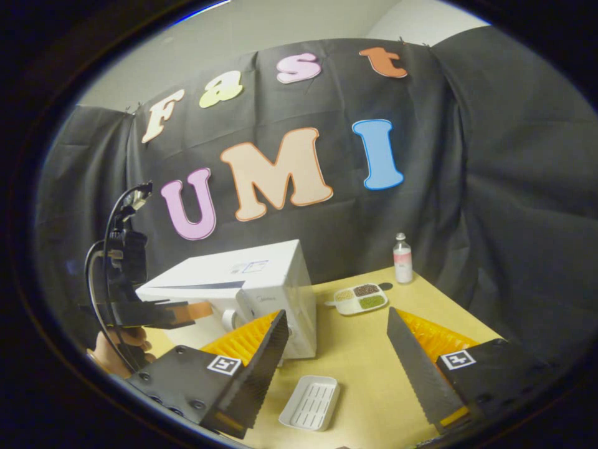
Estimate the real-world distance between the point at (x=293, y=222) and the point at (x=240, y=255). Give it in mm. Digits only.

248

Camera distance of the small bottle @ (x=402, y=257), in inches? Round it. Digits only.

22

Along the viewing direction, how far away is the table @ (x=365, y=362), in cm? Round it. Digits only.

31

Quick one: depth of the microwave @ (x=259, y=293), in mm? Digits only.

318

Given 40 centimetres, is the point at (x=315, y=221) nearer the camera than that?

No

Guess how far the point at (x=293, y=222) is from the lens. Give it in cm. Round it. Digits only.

70

